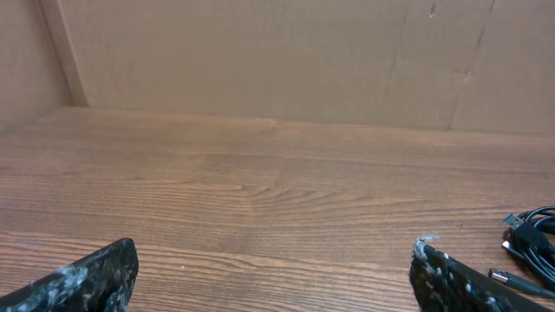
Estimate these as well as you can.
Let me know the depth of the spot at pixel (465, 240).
32.3 cm.
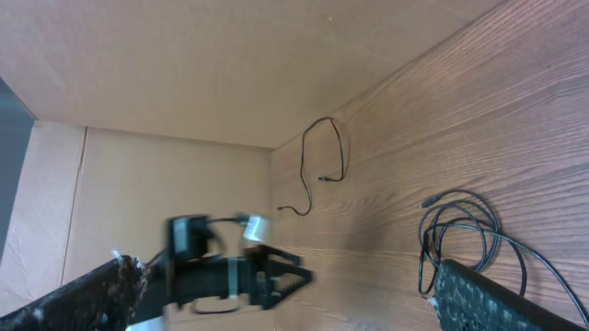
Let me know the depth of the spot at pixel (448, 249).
50.5 cm.
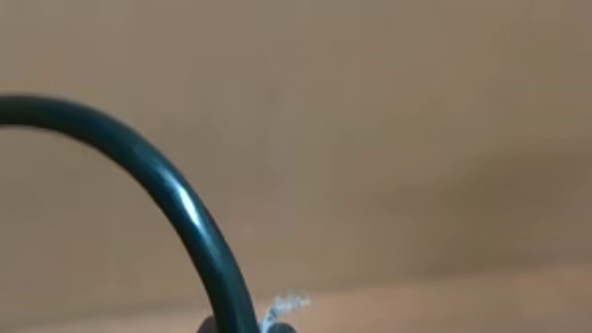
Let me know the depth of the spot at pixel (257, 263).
71.7 cm.
